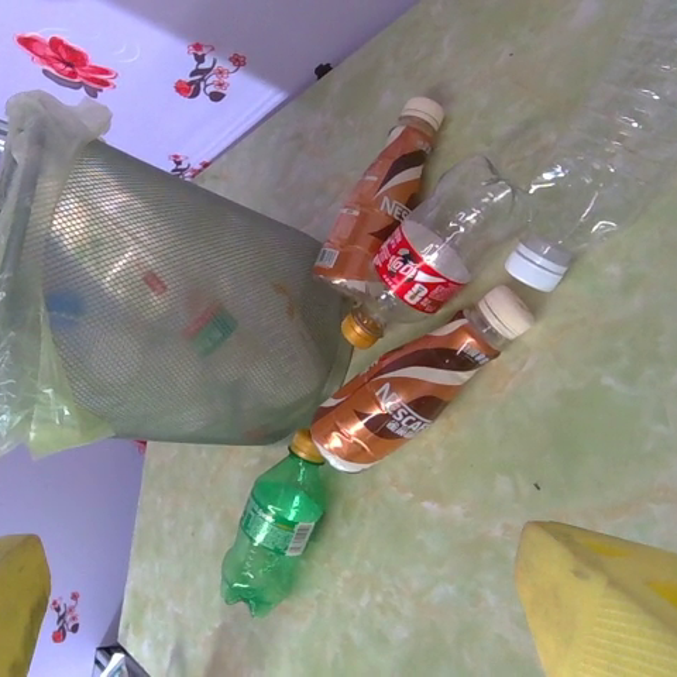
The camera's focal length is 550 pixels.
> A bar sliding in from the left side of the image would reach which one last, the green bottle at column 287, row 501 or the white cap at column 507, row 313?
The white cap
> Which way would a fan aimed from the green bottle at column 287, row 501 at the white cap at column 507, row 313 push the air, right or left as seen by the camera?
Right
